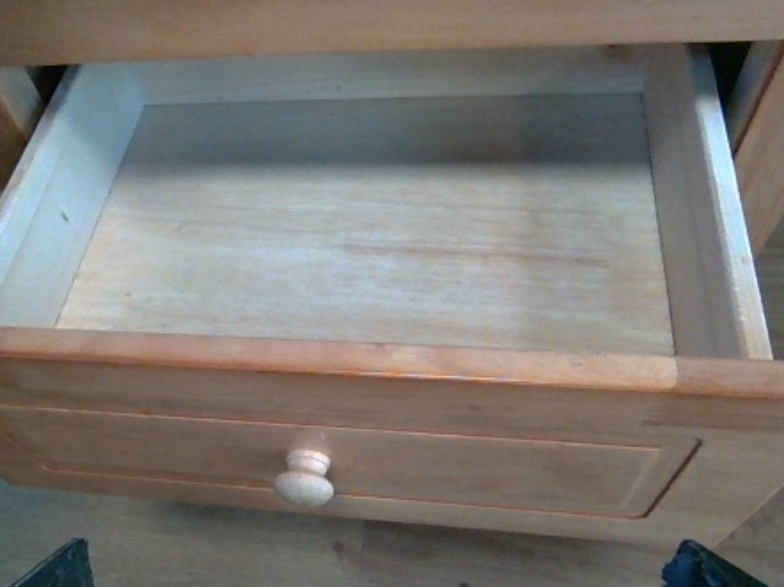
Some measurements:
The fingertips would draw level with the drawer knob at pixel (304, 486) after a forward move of 0.153 meters.
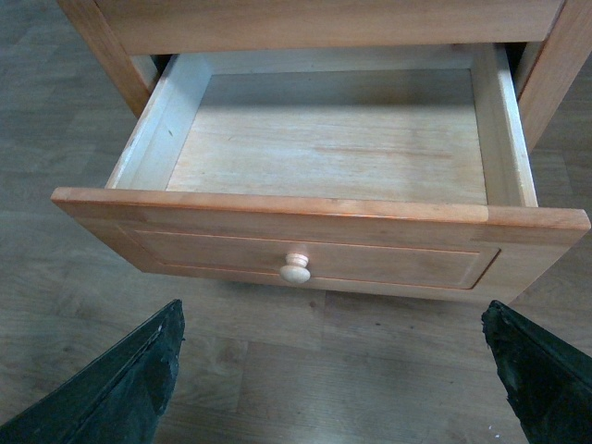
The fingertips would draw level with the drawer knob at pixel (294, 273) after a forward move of 0.158 meters.
